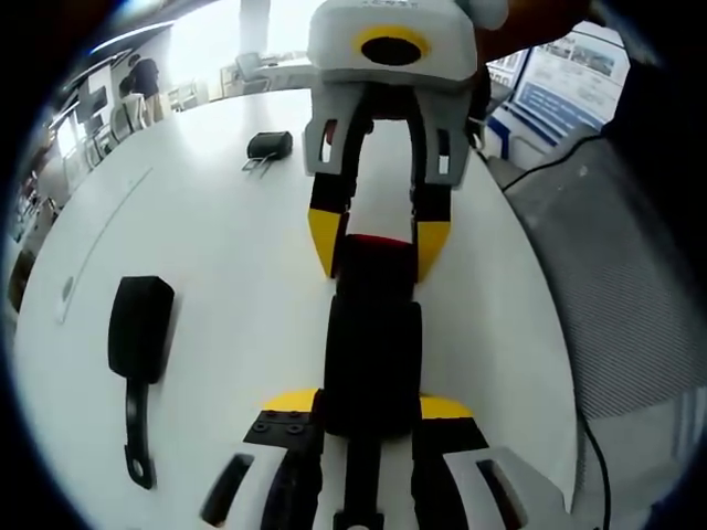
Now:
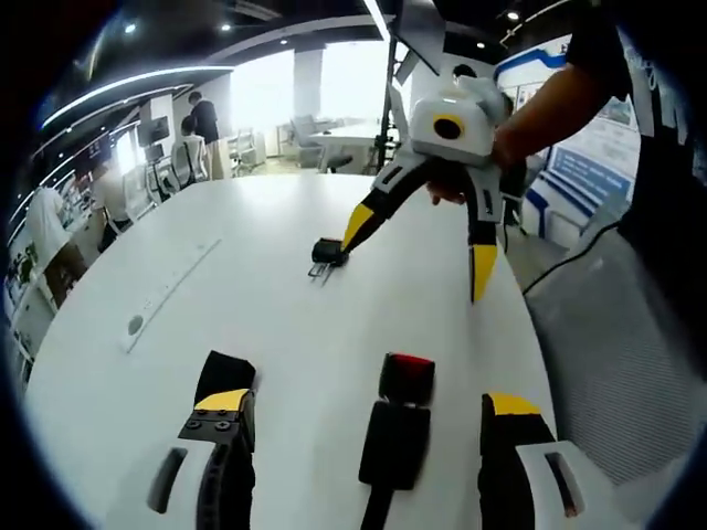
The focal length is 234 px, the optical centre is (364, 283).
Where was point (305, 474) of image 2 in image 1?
hidden
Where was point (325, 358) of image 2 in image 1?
[262, 257]
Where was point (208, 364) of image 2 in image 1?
[119, 293]
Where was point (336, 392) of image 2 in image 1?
[279, 301]
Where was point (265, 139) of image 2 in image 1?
[208, 86]
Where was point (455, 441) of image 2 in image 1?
[458, 356]
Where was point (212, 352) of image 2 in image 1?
[123, 278]
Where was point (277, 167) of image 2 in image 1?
hidden
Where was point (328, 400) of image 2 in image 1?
[269, 313]
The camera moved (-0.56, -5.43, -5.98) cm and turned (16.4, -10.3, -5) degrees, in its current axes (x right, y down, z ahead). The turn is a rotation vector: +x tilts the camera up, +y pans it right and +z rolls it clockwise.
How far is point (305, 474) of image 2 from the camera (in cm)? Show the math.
Same point in image 1: hidden, so can't triangulate
Depth by eye ≈ 14.3 cm
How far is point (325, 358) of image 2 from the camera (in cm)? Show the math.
Same point in image 1: (262, 257)
Lens distortion: too large to triangulate
Depth by eye ≈ 23.4 cm
